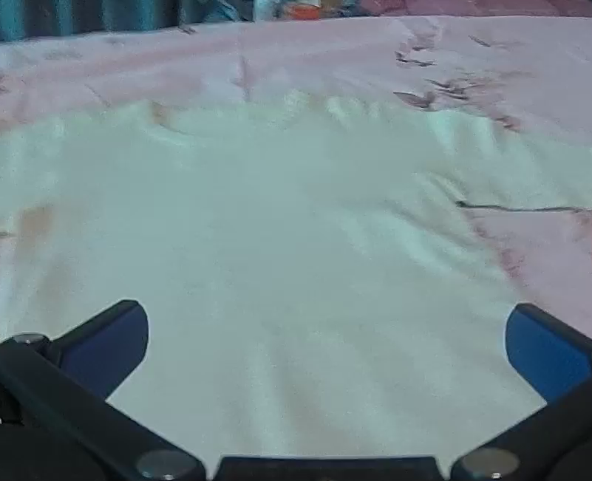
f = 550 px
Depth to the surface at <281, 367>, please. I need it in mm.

333mm

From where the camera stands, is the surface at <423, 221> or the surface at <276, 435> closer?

the surface at <276, 435>

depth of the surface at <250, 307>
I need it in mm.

369mm

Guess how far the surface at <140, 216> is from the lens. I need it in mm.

428mm

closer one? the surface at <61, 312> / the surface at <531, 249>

the surface at <61, 312>

